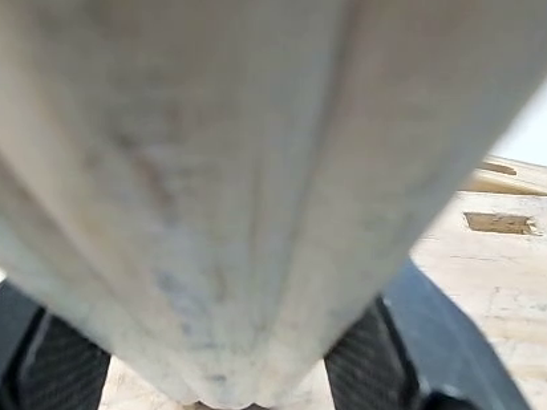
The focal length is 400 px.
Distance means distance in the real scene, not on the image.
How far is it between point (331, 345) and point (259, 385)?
0.060 ft

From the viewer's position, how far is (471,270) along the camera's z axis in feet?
0.450

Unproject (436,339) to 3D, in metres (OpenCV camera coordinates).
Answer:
(0.024, 0.020, 0.063)

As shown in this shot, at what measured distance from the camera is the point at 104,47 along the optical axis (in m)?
0.032

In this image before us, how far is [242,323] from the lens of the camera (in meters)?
0.063

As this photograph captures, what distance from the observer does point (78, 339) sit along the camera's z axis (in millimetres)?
67

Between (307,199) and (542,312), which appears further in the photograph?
(542,312)

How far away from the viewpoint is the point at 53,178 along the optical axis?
0.041 m

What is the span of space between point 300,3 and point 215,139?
0.047 feet

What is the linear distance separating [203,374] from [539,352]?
9.6 cm

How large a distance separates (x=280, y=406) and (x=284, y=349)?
4.4 cm

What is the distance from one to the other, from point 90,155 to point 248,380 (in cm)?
5.7

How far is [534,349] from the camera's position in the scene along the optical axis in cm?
12.1

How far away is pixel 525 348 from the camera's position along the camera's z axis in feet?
0.396

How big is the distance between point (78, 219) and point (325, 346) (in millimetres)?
49

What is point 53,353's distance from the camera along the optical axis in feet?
0.198

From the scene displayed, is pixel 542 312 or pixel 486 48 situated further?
pixel 542 312

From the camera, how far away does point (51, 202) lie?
0.044 meters

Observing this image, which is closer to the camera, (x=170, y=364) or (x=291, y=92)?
(x=291, y=92)

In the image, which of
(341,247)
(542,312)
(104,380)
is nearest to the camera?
(341,247)

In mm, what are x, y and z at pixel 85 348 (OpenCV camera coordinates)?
(-33, 25, 69)

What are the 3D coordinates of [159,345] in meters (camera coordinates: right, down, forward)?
(-0.019, 0.024, 0.067)

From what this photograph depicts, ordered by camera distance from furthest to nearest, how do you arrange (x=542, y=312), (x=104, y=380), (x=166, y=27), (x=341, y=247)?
1. (x=542, y=312)
2. (x=104, y=380)
3. (x=341, y=247)
4. (x=166, y=27)
